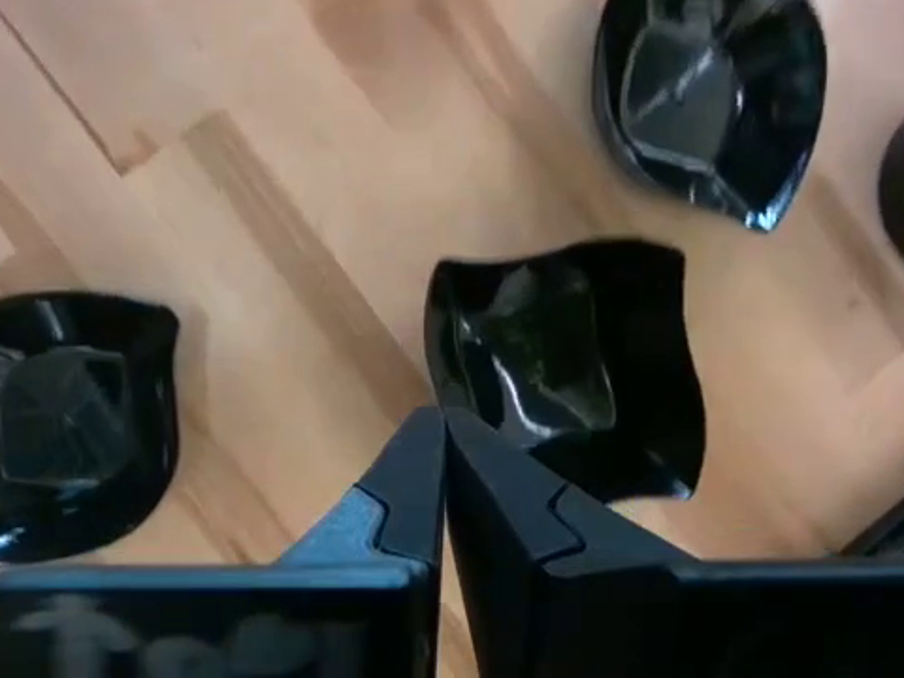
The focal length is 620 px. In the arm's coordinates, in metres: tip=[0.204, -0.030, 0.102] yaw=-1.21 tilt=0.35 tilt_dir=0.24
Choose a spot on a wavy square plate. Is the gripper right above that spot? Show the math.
Wavy square plate: pixel (571, 368)
Where the gripper would land: (413, 381)
Offset right in the picture ≈ 0.058 m
Offset up in the picture ≈ 0.005 m
Picture right, in the arm's axes = (cos(yaw), sin(yaw)) = (cos(-1.21), sin(-1.21)) = (0.353, -0.936)
Picture up, in the arm's axes = (-sin(yaw), cos(yaw)) = (0.936, 0.353)
Move = offset right * picture right + offset up * picture up = 0.058 * (0.353, -0.936) + 0.005 * (0.936, 0.353) = (0.025, -0.053) m
Goal = tip + move = (0.204, -0.030) + (0.025, -0.053) = (0.229, -0.083) m
Length of the move = sqrt(0.025^2 + (-0.053)^2) = 0.059 m
Lined up (within 0.02 m)? 0.059 >= 0.02, so no
